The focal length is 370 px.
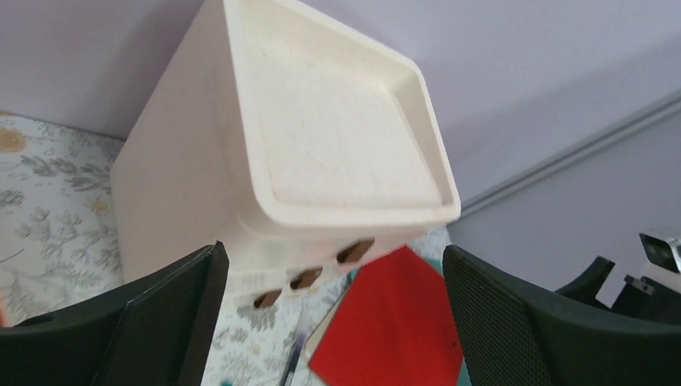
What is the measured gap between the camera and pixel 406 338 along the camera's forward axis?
1.916 ft

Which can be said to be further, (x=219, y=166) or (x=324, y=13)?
(x=324, y=13)

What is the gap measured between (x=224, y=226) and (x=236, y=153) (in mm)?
52

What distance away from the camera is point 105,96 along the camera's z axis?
1.297 feet

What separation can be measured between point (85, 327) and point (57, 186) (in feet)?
1.320

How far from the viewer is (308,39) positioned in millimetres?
341

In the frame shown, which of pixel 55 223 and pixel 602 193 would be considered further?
pixel 602 193

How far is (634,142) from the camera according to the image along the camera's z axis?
2.382ft

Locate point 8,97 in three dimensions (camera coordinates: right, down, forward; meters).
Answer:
(-0.331, -0.095, 0.367)

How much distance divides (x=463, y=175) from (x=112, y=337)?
0.791 m

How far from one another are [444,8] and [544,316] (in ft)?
1.306

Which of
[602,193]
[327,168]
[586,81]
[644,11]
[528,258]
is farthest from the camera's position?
[528,258]

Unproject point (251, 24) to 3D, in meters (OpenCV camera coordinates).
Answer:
(-0.073, -0.137, 0.305)

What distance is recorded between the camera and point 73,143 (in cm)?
41.3

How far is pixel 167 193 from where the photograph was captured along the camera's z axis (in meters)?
0.310

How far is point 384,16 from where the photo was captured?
0.390 m

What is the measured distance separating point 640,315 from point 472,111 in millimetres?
343

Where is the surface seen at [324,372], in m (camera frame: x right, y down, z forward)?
(-0.021, 0.236, 0.483)

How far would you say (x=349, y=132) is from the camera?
1.134 ft

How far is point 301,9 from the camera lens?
0.320 meters

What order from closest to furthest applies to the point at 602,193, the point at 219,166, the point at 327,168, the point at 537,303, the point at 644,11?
the point at 537,303 < the point at 219,166 < the point at 327,168 < the point at 644,11 < the point at 602,193

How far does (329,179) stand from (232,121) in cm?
9.0

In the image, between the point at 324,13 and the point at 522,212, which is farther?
the point at 522,212
